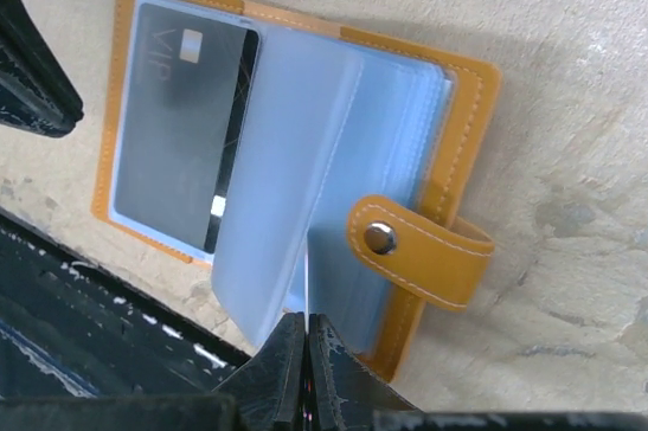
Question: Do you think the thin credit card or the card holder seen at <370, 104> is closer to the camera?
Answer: The card holder

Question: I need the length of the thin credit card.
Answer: 0.085 meters

